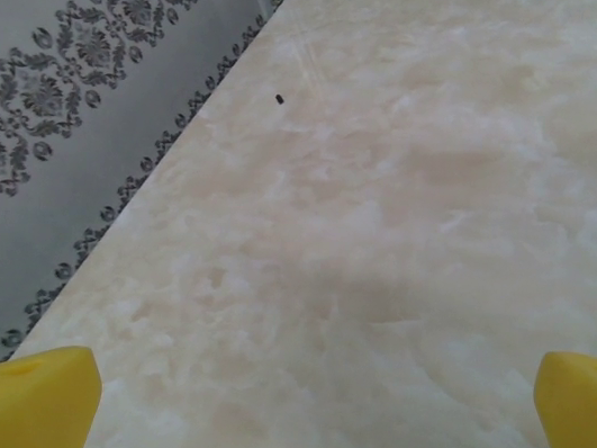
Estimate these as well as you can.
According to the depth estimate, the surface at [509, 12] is 31.2 cm from the camera.
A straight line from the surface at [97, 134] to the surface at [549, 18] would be 34.9 cm long.
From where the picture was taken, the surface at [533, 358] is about 17.9 cm away.
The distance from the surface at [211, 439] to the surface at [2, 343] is 20.9 cm.
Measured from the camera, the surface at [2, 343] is 32.3 cm away.
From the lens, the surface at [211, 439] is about 20.5 cm away.
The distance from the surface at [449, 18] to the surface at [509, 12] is 4.3 cm.
